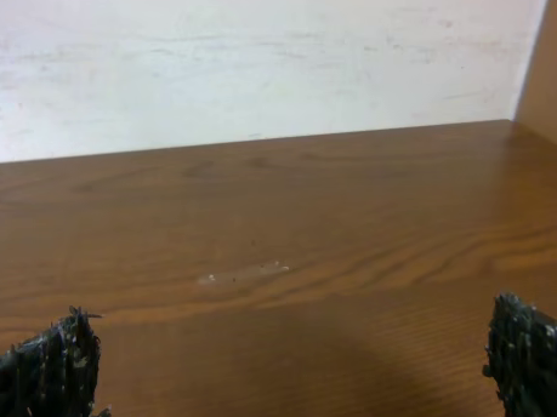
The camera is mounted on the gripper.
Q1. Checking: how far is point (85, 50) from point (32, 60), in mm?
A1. 69 mm

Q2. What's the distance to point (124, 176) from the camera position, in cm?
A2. 52.8 cm

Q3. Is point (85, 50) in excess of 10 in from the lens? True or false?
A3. true

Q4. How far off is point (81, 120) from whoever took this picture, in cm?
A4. 56.1 cm

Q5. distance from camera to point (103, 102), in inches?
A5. 21.8 in

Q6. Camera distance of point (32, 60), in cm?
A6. 50.9 cm

